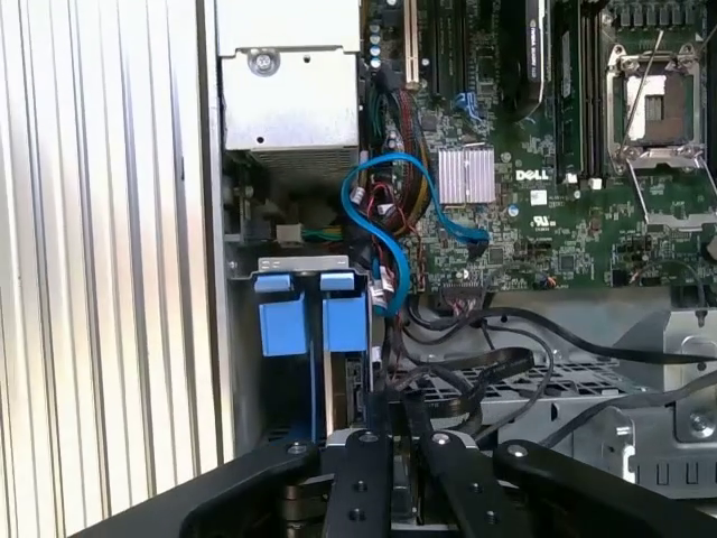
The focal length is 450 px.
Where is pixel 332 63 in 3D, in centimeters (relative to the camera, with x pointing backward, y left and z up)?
(-20.4, 1.2, 9.8)

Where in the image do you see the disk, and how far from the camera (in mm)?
(344, 325), 217 mm

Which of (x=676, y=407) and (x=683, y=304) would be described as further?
(x=683, y=304)

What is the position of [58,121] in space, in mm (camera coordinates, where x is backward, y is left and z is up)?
(-360, 245, 126)

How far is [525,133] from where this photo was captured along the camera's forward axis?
0.35 metres

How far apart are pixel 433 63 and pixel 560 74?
98 mm

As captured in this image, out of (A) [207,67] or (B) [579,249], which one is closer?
(A) [207,67]

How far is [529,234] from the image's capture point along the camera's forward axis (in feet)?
1.17

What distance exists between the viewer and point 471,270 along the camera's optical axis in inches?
13.94

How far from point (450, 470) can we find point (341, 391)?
0.14 m

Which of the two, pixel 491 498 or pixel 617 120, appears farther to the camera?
pixel 617 120

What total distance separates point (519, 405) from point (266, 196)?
20.1 centimetres

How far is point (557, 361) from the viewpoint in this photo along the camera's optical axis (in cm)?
36.4

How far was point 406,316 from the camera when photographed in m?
0.36

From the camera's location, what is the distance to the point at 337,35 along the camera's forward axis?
20.2 centimetres

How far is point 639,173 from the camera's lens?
0.35 meters

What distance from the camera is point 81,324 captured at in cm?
36.7

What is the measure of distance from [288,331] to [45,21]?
351 millimetres
